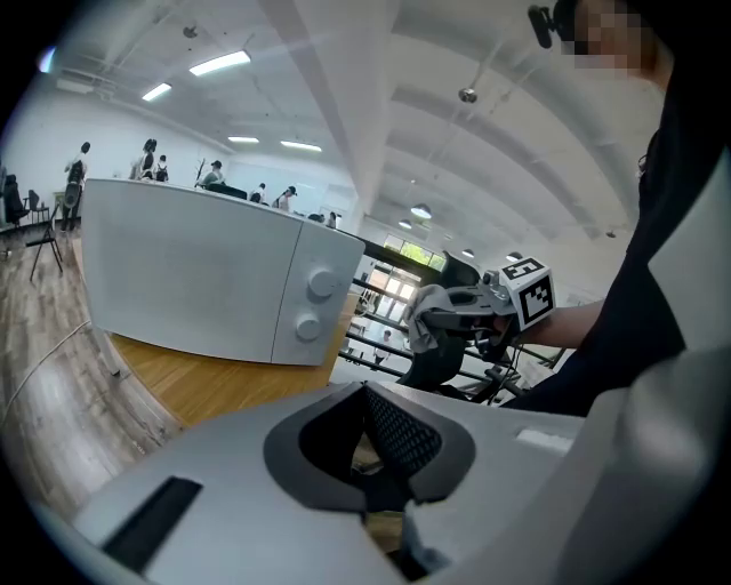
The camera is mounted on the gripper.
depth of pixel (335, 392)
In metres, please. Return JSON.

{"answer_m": 0.09}

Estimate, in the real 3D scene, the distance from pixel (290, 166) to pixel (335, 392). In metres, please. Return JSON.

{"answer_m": 5.28}

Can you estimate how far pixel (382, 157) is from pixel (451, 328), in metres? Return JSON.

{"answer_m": 4.36}

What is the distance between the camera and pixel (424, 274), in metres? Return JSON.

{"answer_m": 0.89}

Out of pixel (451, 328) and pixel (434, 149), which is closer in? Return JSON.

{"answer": "pixel (451, 328)"}

